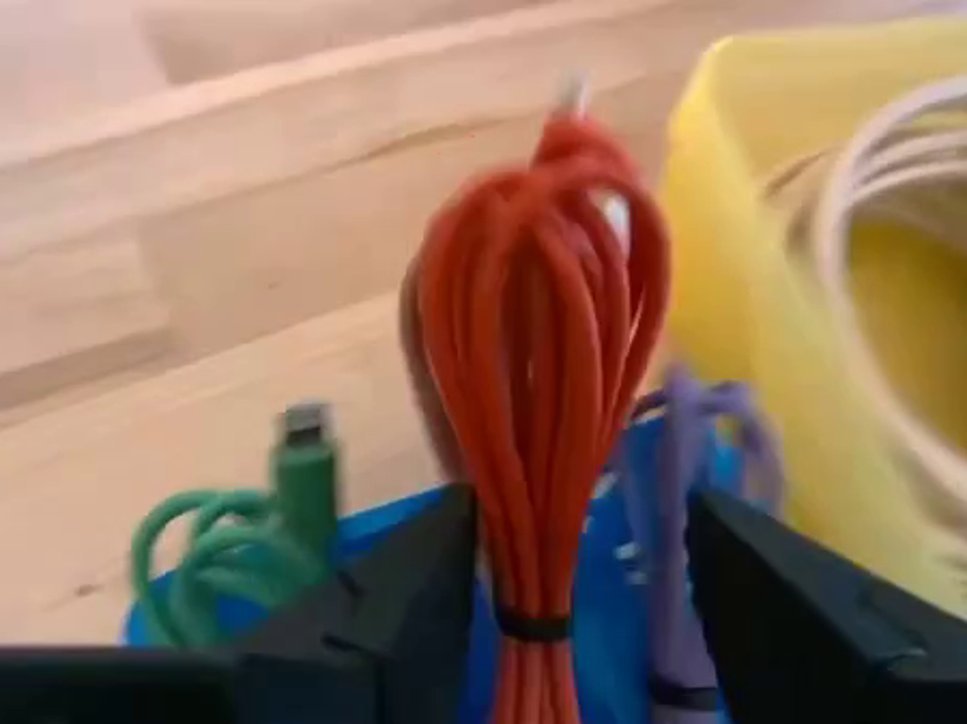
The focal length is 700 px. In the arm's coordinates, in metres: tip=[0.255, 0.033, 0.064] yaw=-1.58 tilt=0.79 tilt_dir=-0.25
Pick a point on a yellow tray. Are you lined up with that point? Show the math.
Yellow tray: at (783, 89)
Spot straight below the gripper: (580, 514)
Error right in the image ≈ 0.066 m
Error up in the image ≈ 0.121 m
Image right, in the arm's axes = (cos(yaw), sin(yaw)) = (cos(-1.58), sin(-1.58)) = (-0.009, -1.000)
Image up, in the arm's axes = (-sin(yaw), cos(yaw)) = (1.000, -0.009)
Move = error right × image right + error up × image up = 0.066 × (-0.009, -1.000) + 0.121 × (1.000, -0.009) = (0.120, -0.067) m
Goal = tip + move = (0.255, 0.033) + (0.120, -0.067) = (0.375, -0.034) m
Distance to move = √(0.120² + (-0.067)²) = 0.137 m
Lined up (within 0.02 m)? 0.137 ≥ 0.02, so no
